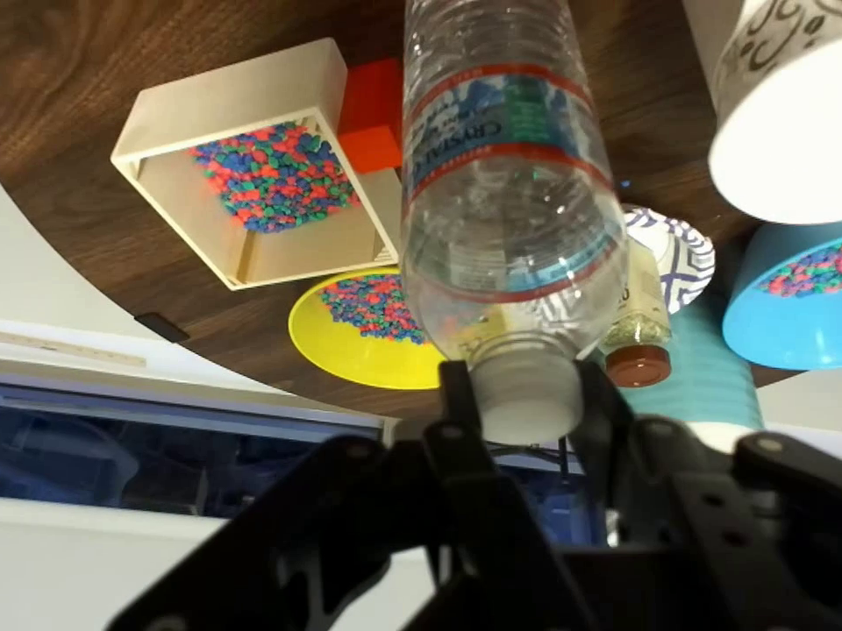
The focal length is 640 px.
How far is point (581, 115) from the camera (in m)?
0.19
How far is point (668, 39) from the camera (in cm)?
35.3
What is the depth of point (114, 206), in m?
0.49
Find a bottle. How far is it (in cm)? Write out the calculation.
Pixel: (513, 229)
Opposite edges: (403, 222), (622, 222)
Size in the image = 622 − 403 = 219 px
True size ≈ 5.8 cm
Depth = focal length × true size / size in the image = 640 × 5.8 / 219 = 16.9 cm
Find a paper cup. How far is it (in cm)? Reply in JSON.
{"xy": [837, 88], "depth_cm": 20.7}
